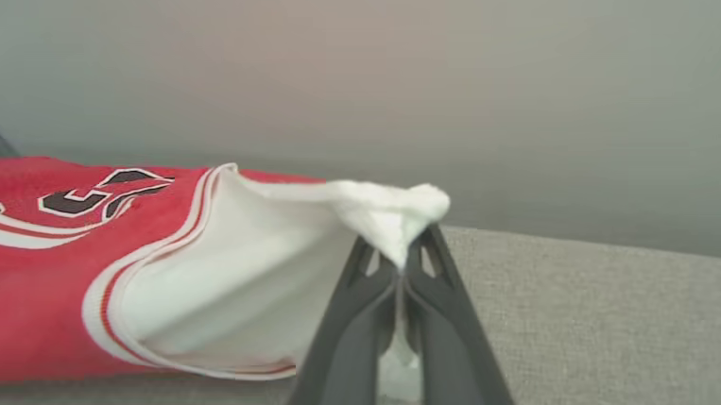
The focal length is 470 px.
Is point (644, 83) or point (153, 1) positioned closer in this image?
point (644, 83)

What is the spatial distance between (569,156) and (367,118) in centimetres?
19.1

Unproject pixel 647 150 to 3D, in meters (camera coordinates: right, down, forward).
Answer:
(0.246, -0.044, 0.381)

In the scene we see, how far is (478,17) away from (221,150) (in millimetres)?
334

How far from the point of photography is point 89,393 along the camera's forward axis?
0.708 feet

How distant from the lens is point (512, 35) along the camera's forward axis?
0.338 meters

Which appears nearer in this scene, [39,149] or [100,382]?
[100,382]

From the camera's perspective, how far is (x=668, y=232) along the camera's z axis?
0.442m

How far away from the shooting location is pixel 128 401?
0.697 ft

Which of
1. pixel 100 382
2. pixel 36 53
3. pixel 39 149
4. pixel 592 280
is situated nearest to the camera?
pixel 100 382

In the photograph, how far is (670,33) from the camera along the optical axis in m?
0.304

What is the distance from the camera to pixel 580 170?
417 millimetres

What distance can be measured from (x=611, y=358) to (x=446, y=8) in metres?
0.257

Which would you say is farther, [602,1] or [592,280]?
[602,1]

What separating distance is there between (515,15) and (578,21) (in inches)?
1.76

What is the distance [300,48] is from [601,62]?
0.811ft

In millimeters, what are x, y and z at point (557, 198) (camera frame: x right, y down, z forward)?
(195, -4, 450)

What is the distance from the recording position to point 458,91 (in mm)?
392

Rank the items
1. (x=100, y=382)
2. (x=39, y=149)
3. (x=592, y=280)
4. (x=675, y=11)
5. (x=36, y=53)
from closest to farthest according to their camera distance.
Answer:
1. (x=100, y=382)
2. (x=592, y=280)
3. (x=675, y=11)
4. (x=36, y=53)
5. (x=39, y=149)

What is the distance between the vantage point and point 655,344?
221mm

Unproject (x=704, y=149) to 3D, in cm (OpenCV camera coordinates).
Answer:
(28.5, -4.3, 36.4)

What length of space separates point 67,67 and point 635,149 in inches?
23.28

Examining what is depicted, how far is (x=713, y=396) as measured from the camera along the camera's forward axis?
20.1cm
